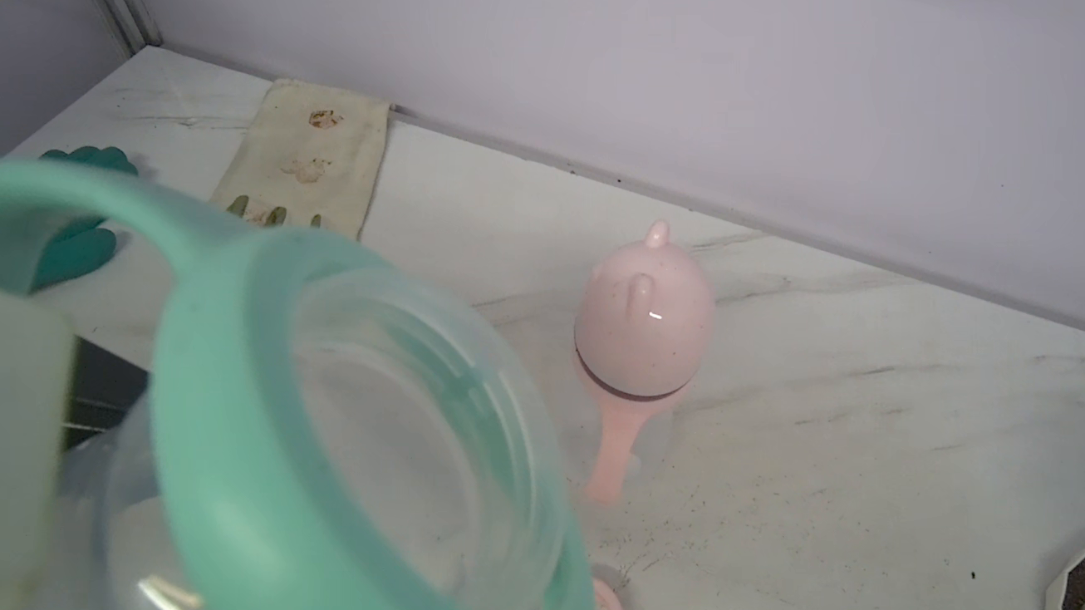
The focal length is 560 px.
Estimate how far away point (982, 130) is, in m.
0.441
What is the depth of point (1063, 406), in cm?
46.2
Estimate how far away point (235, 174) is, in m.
0.513
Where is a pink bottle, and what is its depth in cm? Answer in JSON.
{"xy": [643, 326], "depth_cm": 25.5}
